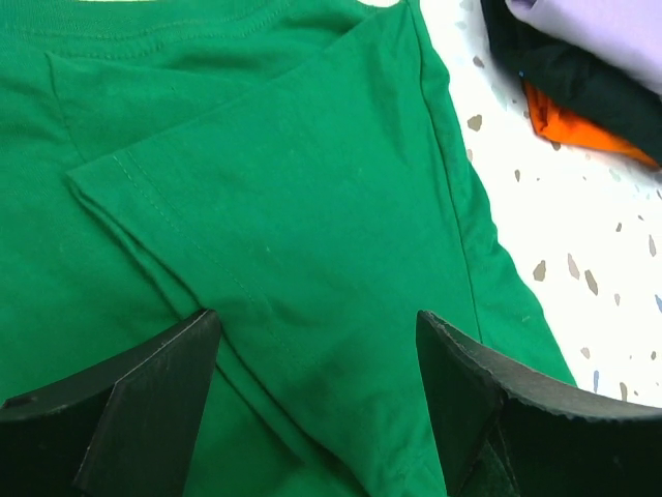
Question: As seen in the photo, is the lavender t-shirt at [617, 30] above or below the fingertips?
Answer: Above.

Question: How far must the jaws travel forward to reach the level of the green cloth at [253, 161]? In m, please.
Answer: About 0.059 m.

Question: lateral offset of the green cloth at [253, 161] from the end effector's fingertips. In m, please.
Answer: 0.026 m to the left.

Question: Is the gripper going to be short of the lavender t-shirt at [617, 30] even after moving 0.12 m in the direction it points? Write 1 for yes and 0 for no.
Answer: 1

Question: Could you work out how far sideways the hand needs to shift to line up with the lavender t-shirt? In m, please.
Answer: 0.181 m to the right.

